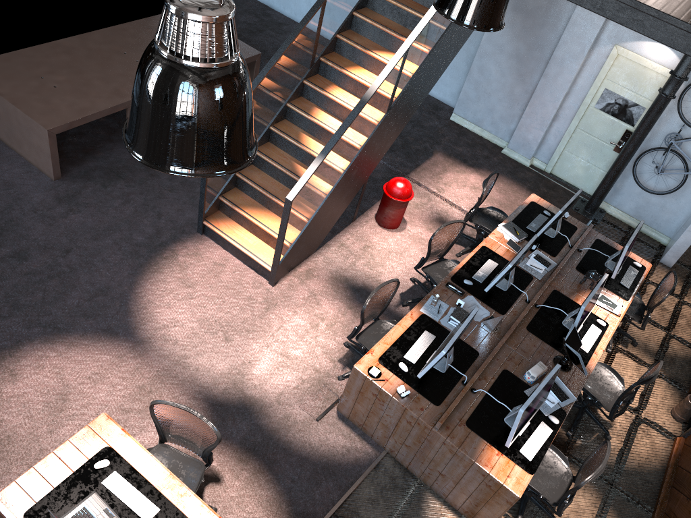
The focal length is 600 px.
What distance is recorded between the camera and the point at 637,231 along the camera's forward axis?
6956 mm

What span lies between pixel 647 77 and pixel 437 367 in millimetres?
5775

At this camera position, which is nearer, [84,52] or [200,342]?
[200,342]

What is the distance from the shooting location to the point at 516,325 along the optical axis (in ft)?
19.9

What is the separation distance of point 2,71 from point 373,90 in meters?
4.67

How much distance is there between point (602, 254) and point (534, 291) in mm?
1396

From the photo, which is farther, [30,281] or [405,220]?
[405,220]

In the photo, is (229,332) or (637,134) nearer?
(229,332)

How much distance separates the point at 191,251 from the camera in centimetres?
691

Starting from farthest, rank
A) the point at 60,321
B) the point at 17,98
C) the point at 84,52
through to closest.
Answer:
the point at 84,52 → the point at 17,98 → the point at 60,321

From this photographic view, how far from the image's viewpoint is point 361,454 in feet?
18.3

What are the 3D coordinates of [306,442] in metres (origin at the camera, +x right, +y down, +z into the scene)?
(-0.37, 1.70, 5.55)

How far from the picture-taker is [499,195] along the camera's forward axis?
920 cm

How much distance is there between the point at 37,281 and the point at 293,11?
26.3 ft

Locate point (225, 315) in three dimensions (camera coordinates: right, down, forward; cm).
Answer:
(-128, 60, 638)

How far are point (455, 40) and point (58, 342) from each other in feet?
18.2

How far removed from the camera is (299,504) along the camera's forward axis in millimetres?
5120

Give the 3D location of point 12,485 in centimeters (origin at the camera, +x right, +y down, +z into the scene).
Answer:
(-224, 153, 402)

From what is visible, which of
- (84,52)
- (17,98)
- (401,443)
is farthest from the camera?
(84,52)

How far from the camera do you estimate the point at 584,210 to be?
9.44 m

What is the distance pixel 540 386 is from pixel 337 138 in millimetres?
3041

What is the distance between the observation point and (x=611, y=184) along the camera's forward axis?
9.00 meters

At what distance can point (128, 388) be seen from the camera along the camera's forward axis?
5.52 meters
